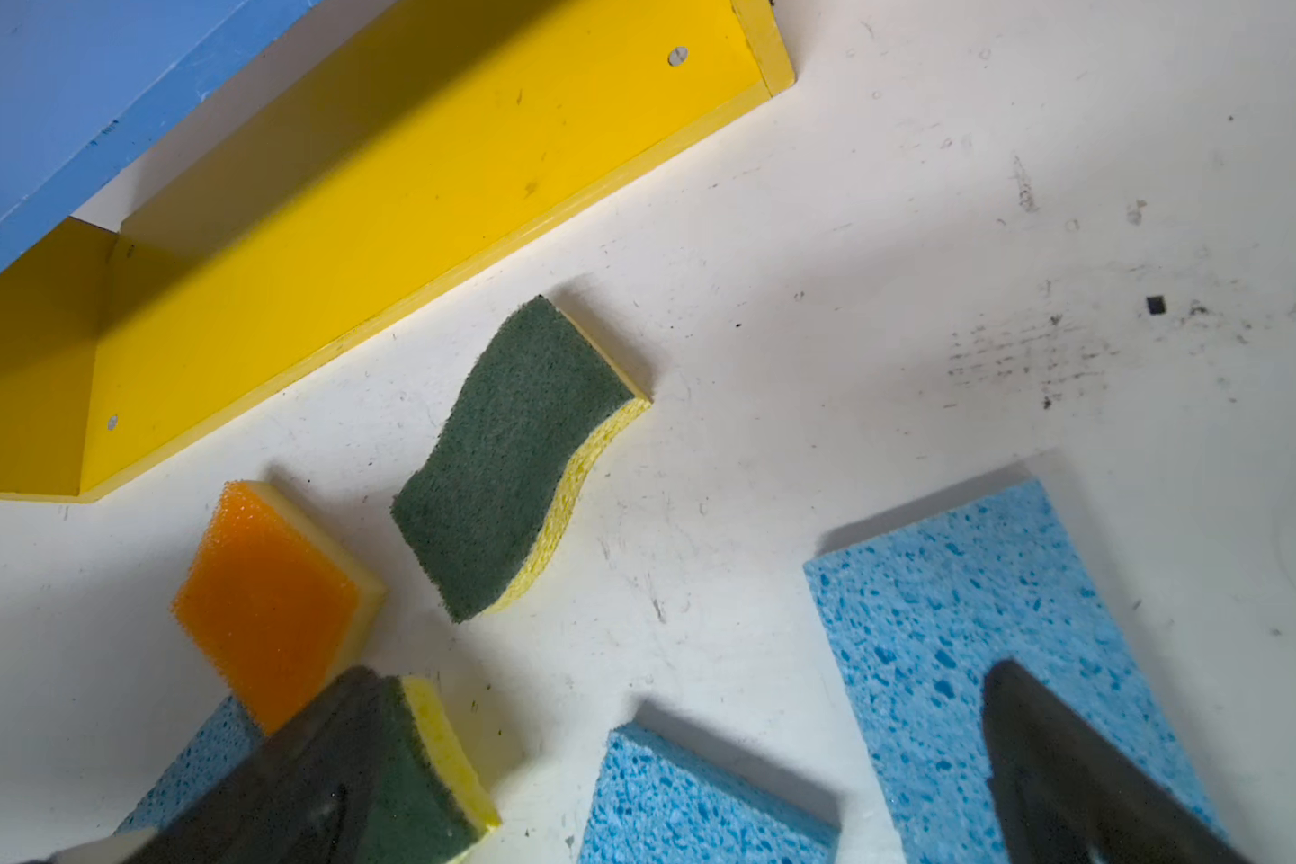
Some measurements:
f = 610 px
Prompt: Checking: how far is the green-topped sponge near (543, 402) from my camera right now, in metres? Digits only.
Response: 0.243

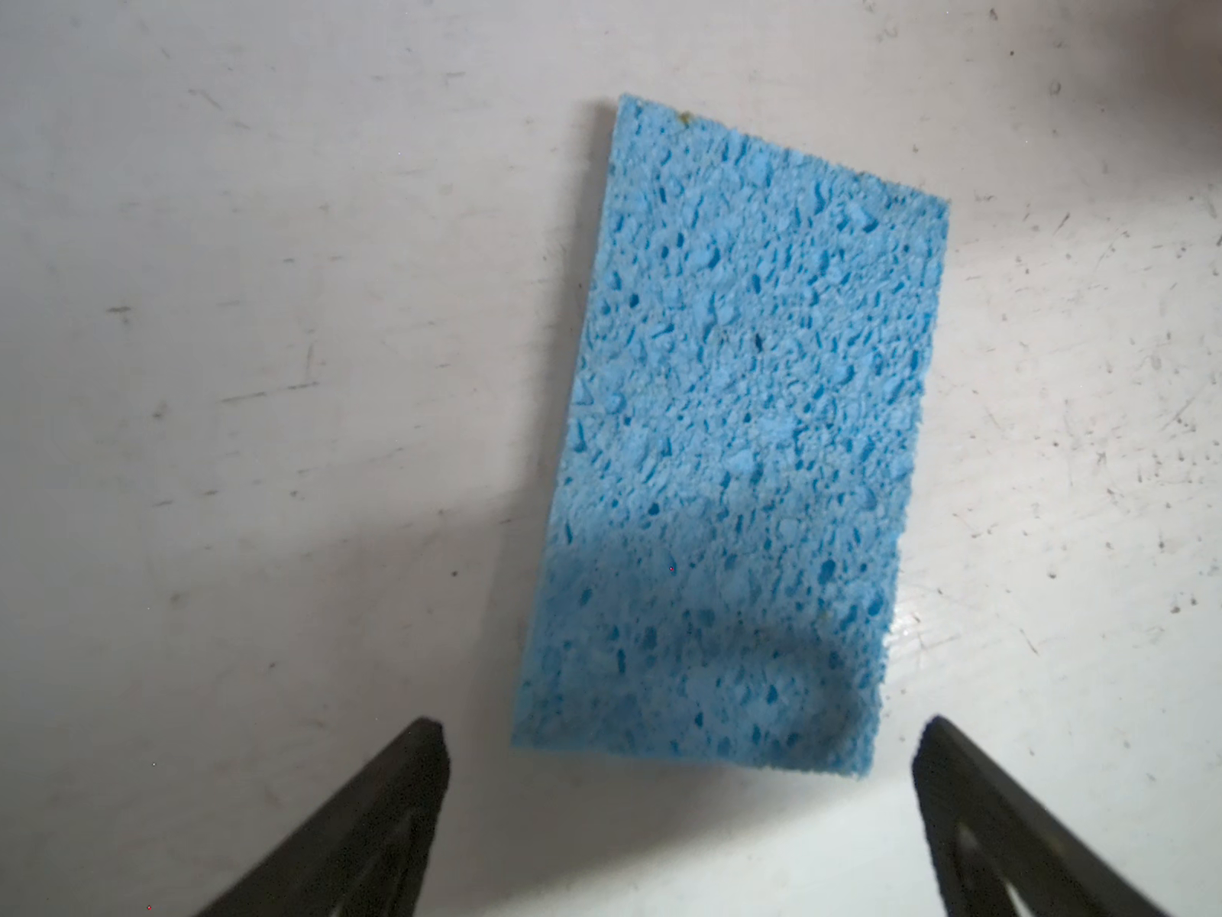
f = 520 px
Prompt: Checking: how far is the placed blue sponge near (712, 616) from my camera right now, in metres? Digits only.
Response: 0.105

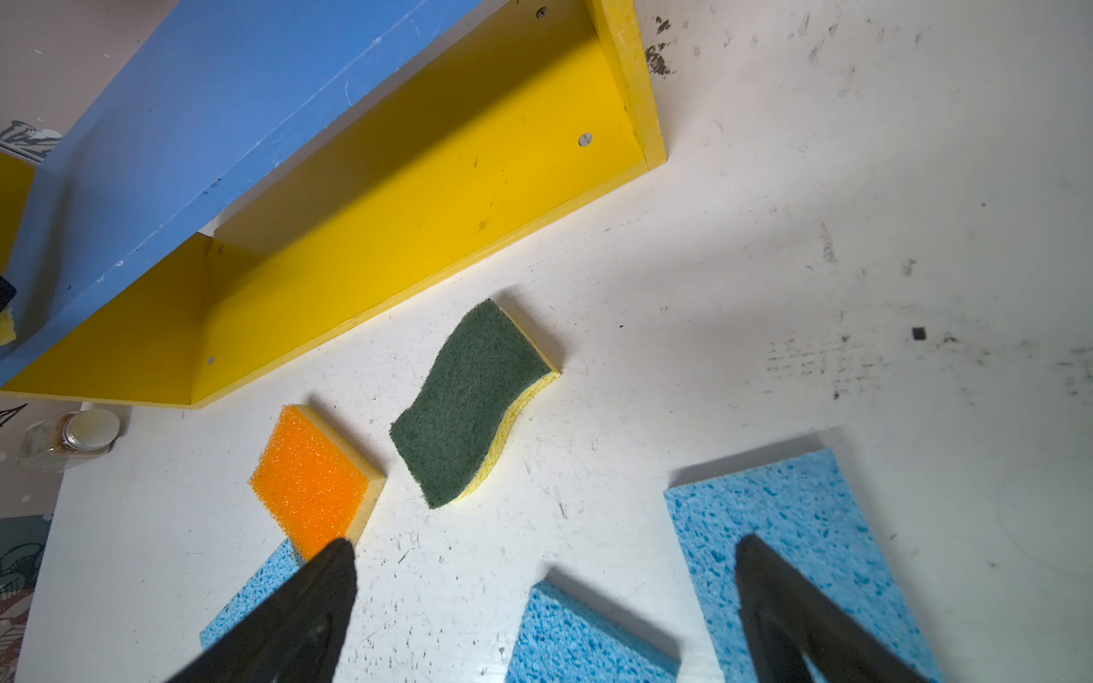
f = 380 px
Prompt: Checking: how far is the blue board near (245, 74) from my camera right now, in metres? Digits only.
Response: 0.191

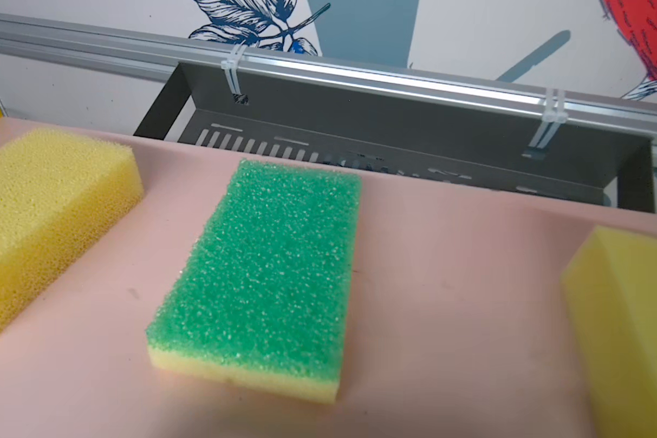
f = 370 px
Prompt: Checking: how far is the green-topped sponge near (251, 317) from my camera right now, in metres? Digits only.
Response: 0.129

